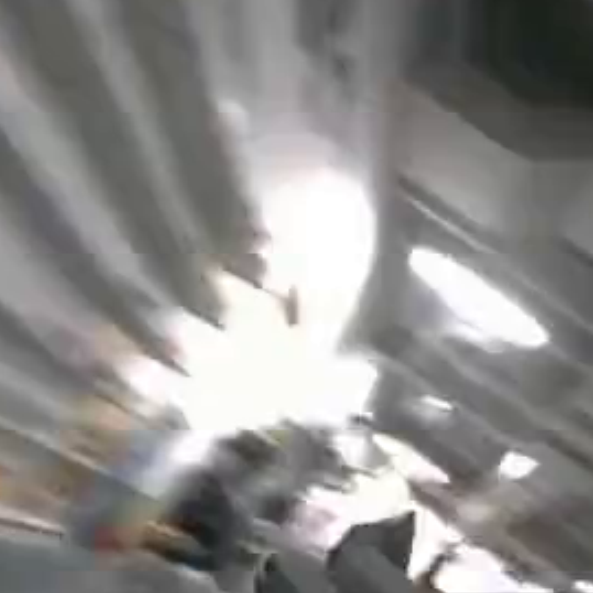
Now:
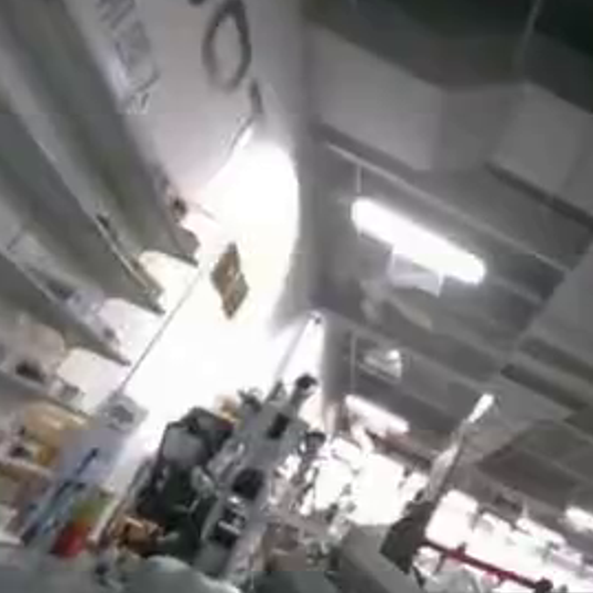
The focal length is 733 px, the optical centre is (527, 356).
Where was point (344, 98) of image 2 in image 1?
[430, 155]
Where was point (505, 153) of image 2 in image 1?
[575, 226]
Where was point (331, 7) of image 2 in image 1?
[430, 70]
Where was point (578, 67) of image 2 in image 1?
out of view
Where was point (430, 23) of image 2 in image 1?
[521, 97]
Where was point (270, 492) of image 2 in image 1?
[295, 519]
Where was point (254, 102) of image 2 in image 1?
[347, 150]
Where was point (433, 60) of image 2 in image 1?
[518, 132]
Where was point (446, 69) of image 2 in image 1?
[529, 142]
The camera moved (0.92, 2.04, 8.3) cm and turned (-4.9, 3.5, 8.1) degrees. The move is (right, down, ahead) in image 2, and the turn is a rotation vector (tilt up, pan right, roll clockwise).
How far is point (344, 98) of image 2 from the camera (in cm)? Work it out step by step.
In image 1: (430, 155)
Lens distortion: small
Without the rotation = (430, 155) rotated by (4.9, -3.5, -8.1) degrees = (348, 103)
Shift in y = 103 - 98 = 5 px, too small to triangulate
Depth by eye ≈ 537.8 cm
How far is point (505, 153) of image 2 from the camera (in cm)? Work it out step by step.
In image 1: (575, 226)
Lens distortion: small
Without the rotation = (575, 226) rotated by (4.9, -3.5, -8.1) degrees = (507, 158)
Shift in y = 158 - 153 = 5 px, too small to triangulate
Depth by eye ≈ 559.1 cm
